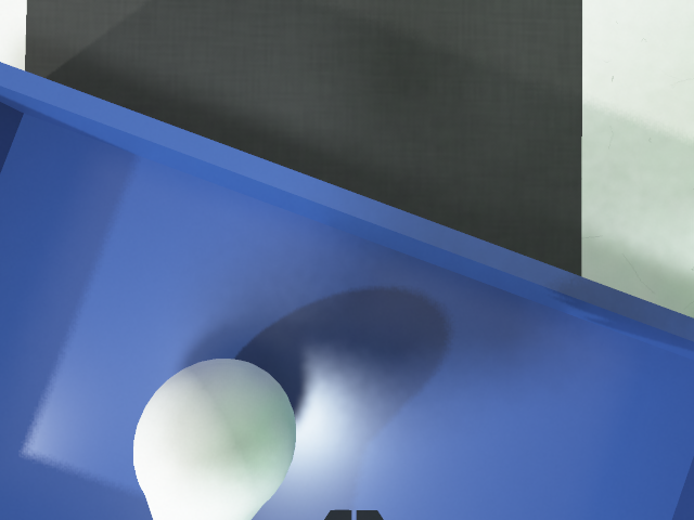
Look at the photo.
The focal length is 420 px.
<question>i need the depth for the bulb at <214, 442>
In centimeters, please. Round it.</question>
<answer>12 cm</answer>
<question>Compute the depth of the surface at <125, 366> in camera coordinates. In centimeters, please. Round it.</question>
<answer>17 cm</answer>
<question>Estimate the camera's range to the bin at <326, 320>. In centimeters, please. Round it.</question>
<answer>17 cm</answer>
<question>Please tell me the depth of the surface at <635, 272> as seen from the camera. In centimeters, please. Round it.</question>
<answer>18 cm</answer>
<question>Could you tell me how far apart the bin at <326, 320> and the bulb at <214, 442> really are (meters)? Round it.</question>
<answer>0.07 m</answer>
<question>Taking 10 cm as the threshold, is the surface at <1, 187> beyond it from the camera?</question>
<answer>Yes</answer>
